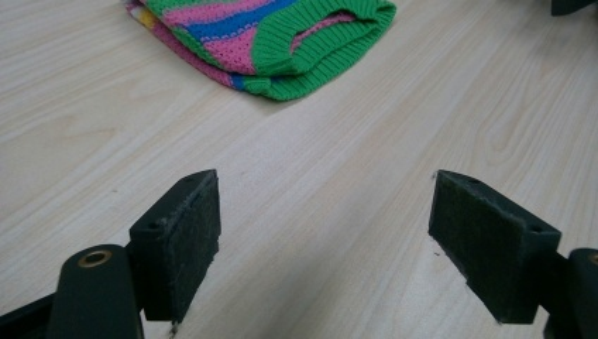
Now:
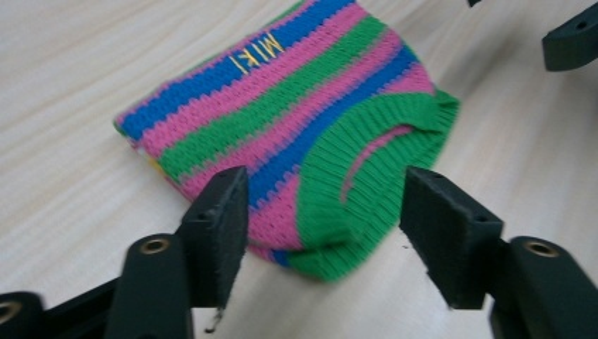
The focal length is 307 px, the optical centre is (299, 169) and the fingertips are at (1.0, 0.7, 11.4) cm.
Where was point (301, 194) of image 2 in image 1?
[256, 39]
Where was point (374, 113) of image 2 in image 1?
[322, 2]
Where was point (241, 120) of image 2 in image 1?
out of view
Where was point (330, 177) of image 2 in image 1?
[282, 33]
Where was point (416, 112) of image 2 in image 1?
[358, 4]
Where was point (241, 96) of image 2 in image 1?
out of view
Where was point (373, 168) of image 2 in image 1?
[318, 39]
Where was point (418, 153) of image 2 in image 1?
[357, 35]
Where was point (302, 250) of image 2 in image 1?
[255, 75]
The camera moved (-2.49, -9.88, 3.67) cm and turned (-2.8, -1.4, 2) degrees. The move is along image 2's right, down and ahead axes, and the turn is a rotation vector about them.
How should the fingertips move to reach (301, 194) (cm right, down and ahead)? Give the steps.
In image 1: (256, 39)
Lens distortion: small
Without the rotation = (256, 39) rotated by (2.8, 1.4, -2) degrees = (258, 23)
Parallax in y = 23 − 194 = -171 px
Pixels from centre = 23 − 169 = -146 px
Depth = (focal length × move down − pixels from centre × move ahead) / parallax = (307 × (-9.88) − (-146) × 3.67) / (-171) = (-3033.16 − (-535.82)) / (-171) = -2497.34 / (-171) = 14.6 cm
Right of the camera = (x − centre x) × depth / focal length = (301 − 299) × 14.6 / 307 = 0.1 cm
Down from the camera = (y − centre y) × depth / focal length = (194 − 169) × 14.6 / 307 = 1.2 cm
Offset = (right, down, depth) − fingertips = (0.1, 1.2, 14.6) − (1.0, 0.7, 11.4) = (-0.9, 0.5, 3.2) cm
Between the fingers? no
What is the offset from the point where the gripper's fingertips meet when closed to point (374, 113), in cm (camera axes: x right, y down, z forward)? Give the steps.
In image 1: (322, 2)
Lens distortion: small
Without the rotation = (322, 2) rotated by (2.8, 1.4, -2) degrees = (324, -19)
Parallax in y = -19 − 113 = -132 px
Pixels from centre = -19 − 169 = -188 px
Depth = (focal length × move down − pixels from centre × move ahead) / parallax = (307 × (-9.88) − (-188) × 3.67) / (-132) = (-3033.16 − (-689.96)) / (-132) = -2343.2 / (-132) = 17.8 cm
Right of the camera = (x − centre x) × depth / focal length = (374 − 299) × 17.8 / 307 = 4.3 cm
Down from the camera = (y − centre y) × depth / focal length = (113 − 169) × 17.8 / 307 = -3.2 cm
Offset = (right, down, depth) − fingertips = (4.3, -3.2, 17.8) − (1.0, 0.7, 11.4) = (3.3, -3.9, 6.4) cm
Between the fingers? no
